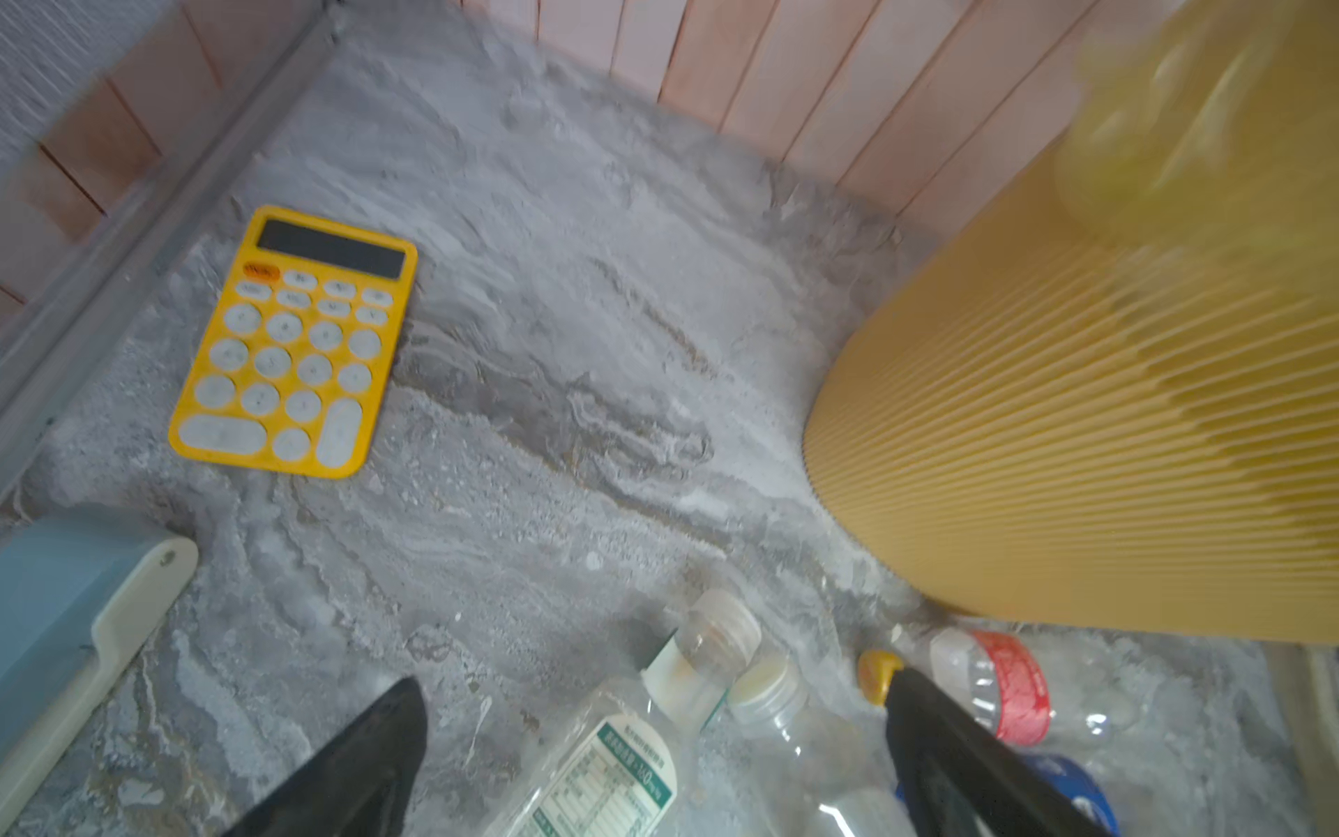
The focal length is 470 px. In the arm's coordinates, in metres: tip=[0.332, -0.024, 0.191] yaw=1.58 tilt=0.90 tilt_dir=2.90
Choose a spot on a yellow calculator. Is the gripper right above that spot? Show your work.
Yellow calculator: pixel (290, 370)
Going straight down, the gripper lands at: (553, 666)
Offset right in the picture: about -0.149 m
Offset up in the picture: about 0.138 m
Picture right, in the arm's axes = (cos(yaw), sin(yaw)) = (cos(1.58), sin(1.58)) = (-0.009, 1.000)
Picture up, in the arm's axes = (-sin(yaw), cos(yaw)) = (-1.000, -0.009)
Move = offset right * picture right + offset up * picture up = -0.149 * (-0.009, 1.000) + 0.138 * (-1.000, -0.009) = (-0.137, -0.150) m
Goal = tip + move = (0.332, -0.024) + (-0.137, -0.150) = (0.195, -0.174) m
Distance to move = sqrt((-0.137)^2 + (-0.150)^2) = 0.203 m
Lined up (within 0.02 m)? 0.203 >= 0.02, so no
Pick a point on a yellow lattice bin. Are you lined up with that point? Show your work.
Yellow lattice bin: pixel (1071, 437)
Going straight down, the gripper lands at: (553, 666)
Offset right in the picture: about 0.181 m
Offset up in the picture: about 0.079 m
Picture right, in the arm's axes = (cos(yaw), sin(yaw)) = (cos(1.58), sin(1.58)) = (-0.009, 1.000)
Picture up, in the arm's axes = (-sin(yaw), cos(yaw)) = (-1.000, -0.009)
Move = offset right * picture right + offset up * picture up = 0.181 * (-0.009, 1.000) + 0.079 * (-1.000, -0.009) = (-0.081, 0.180) m
Goal = tip + move = (0.332, -0.024) + (-0.081, 0.180) = (0.251, 0.156) m
Distance to move = sqrt((-0.081)^2 + 0.180^2) = 0.197 m
Lined up (within 0.02 m)? 0.197 >= 0.02, so no
